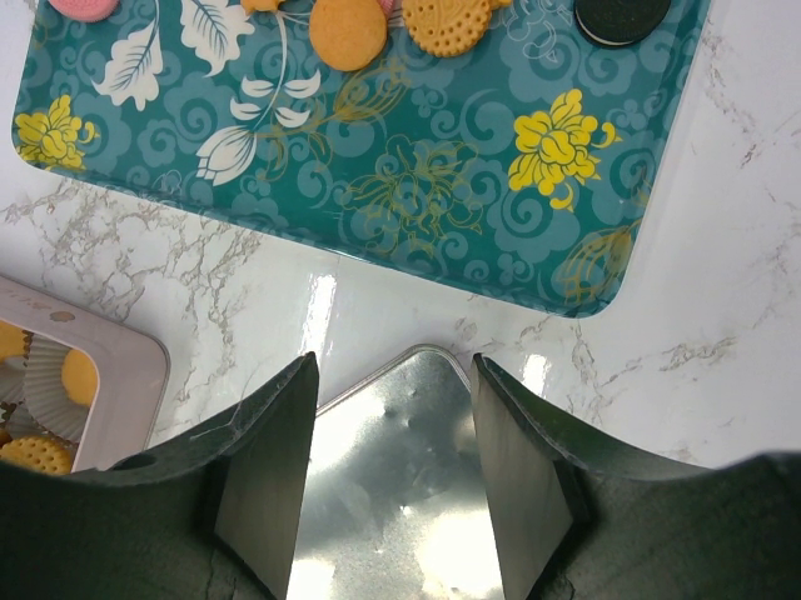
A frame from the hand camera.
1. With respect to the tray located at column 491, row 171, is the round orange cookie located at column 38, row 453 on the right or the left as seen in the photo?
left
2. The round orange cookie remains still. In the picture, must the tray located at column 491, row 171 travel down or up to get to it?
down
